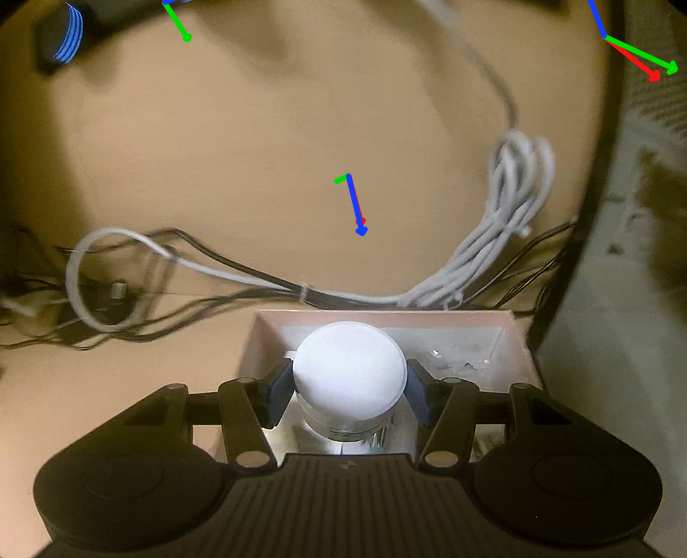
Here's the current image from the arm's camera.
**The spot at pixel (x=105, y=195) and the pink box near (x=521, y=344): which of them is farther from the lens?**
The spot at pixel (x=105, y=195) is the more distant one.

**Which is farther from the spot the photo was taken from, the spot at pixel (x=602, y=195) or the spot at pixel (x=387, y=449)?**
The spot at pixel (x=387, y=449) is more distant.

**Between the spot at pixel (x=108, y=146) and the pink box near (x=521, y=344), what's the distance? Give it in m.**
My estimate is 0.391m.

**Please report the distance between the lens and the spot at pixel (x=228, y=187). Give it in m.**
Roughly 0.249m.

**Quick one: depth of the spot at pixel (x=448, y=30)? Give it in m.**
I'd estimate 0.159m.

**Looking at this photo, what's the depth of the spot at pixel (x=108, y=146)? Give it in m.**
Looks like 0.222m.

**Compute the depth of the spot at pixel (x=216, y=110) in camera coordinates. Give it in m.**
It's 0.208m away.

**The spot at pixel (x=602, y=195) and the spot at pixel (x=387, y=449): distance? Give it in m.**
~0.213m

